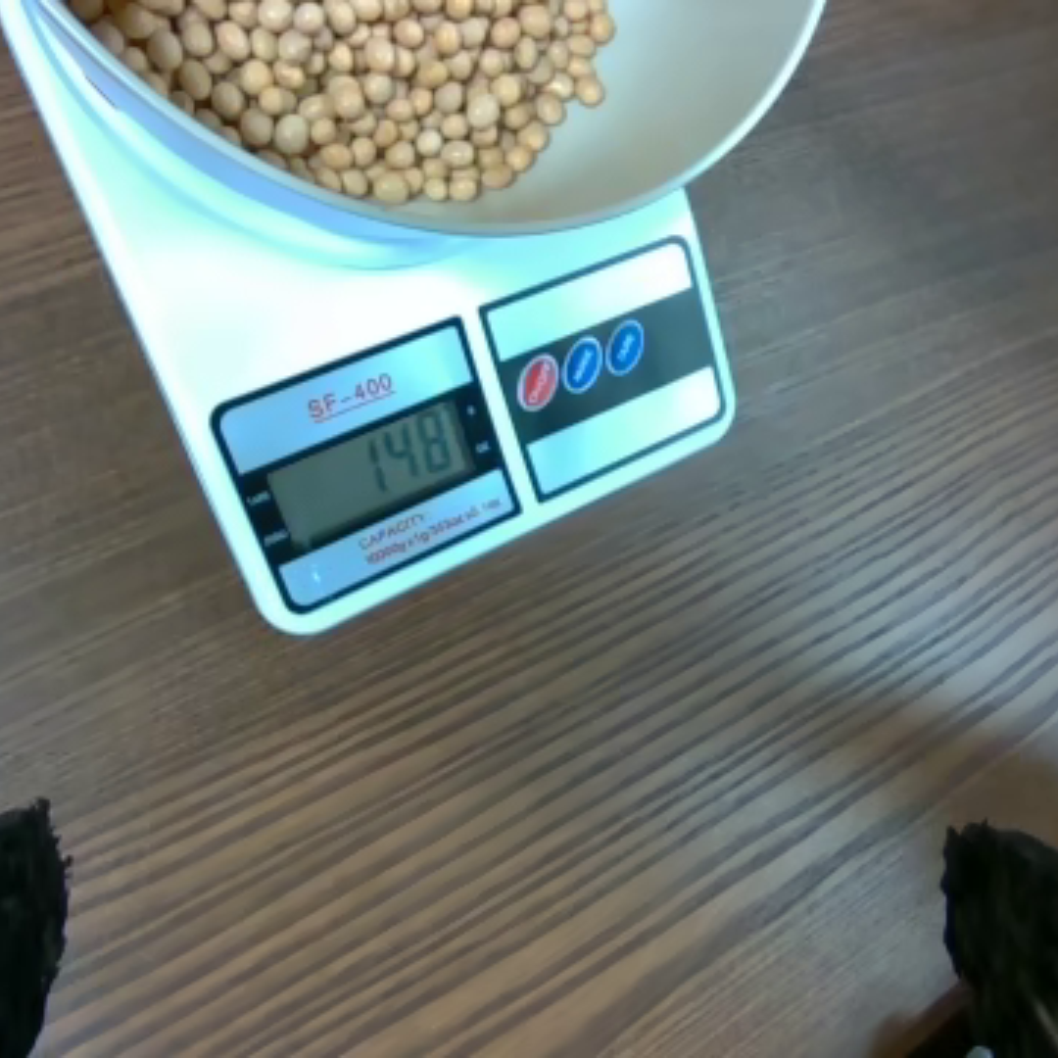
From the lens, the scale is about 244 millimeters away.
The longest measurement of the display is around 50 millimeters.
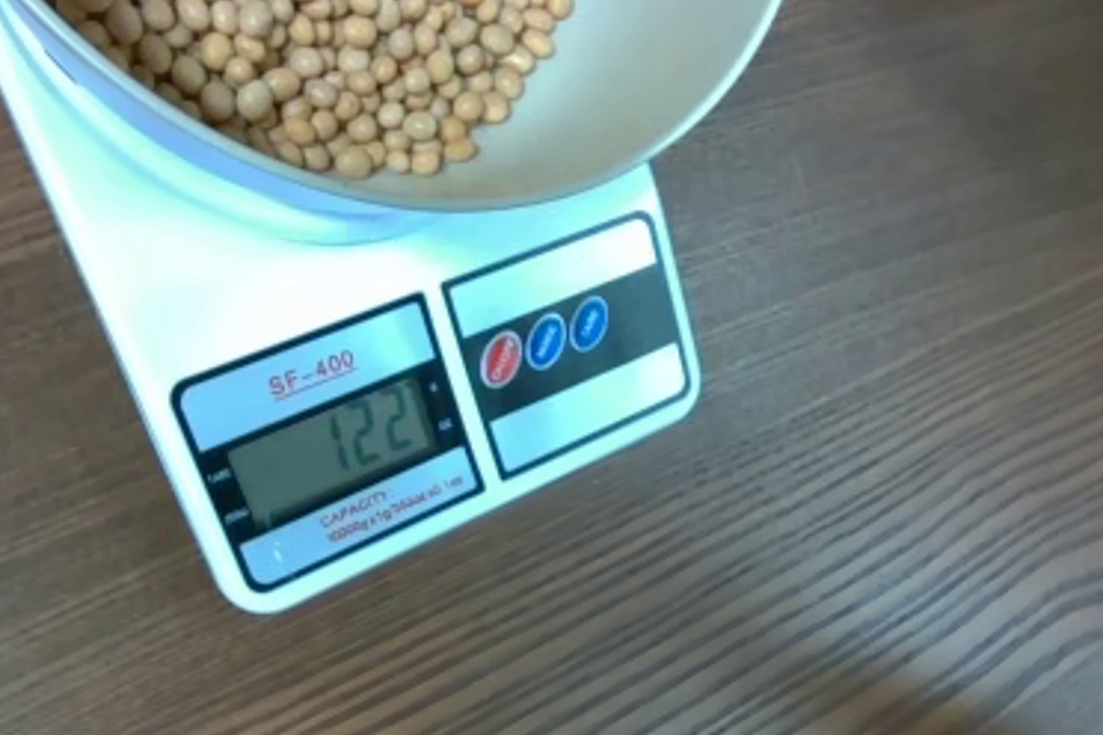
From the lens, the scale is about 244 millimeters away.
